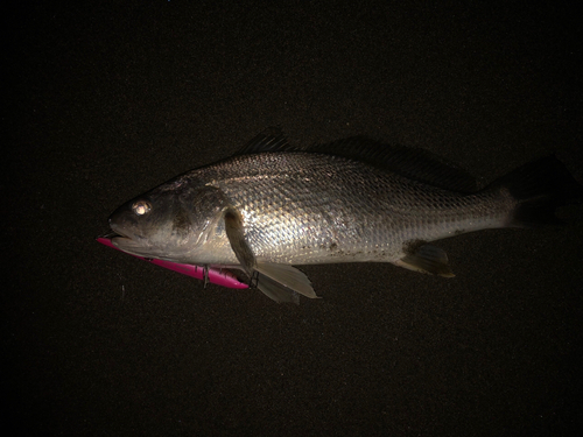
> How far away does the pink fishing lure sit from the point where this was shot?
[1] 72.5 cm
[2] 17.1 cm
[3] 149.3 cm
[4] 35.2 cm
4
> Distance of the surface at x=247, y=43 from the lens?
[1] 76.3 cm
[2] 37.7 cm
2
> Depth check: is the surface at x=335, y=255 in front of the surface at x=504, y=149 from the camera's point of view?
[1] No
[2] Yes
2
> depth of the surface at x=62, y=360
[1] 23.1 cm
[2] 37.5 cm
2
